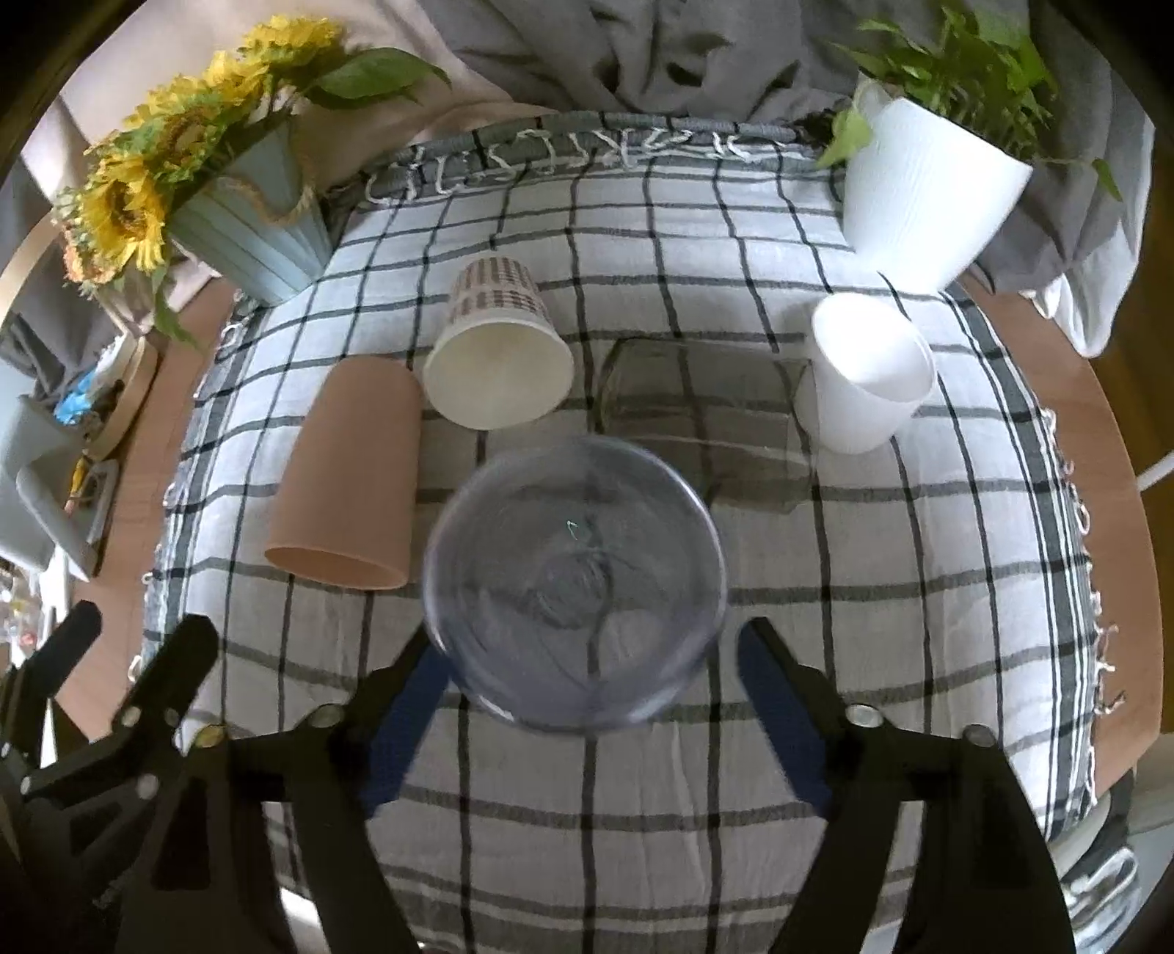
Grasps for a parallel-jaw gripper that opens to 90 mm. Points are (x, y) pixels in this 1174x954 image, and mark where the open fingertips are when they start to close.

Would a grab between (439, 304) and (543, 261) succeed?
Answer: No

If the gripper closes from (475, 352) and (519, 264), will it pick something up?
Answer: No

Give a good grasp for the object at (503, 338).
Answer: [[422, 352], [582, 307]]

